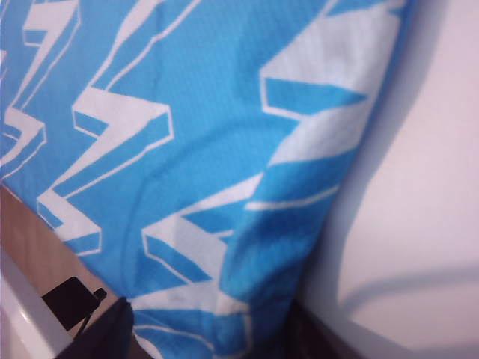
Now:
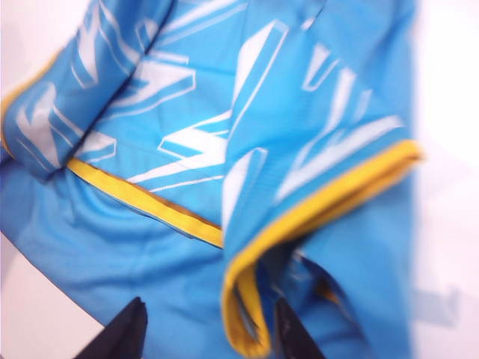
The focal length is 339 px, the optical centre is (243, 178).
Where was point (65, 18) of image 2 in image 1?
out of view
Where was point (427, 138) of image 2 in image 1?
out of view
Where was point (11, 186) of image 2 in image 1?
out of view
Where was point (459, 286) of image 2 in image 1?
out of view
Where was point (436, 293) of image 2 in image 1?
out of view
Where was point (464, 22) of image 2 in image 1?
out of view
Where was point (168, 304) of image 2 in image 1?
out of view
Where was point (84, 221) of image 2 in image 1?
out of view
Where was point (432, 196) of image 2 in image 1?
out of view
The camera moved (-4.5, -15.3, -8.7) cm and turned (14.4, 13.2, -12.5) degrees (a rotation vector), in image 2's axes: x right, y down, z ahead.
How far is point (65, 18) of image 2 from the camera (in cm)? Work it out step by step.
In image 1: out of view, so can't triangulate
Estimated depth ≈ 34.9 cm
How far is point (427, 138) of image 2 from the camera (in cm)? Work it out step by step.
In image 1: out of view, so can't triangulate
Estimated depth ≈ 19.2 cm
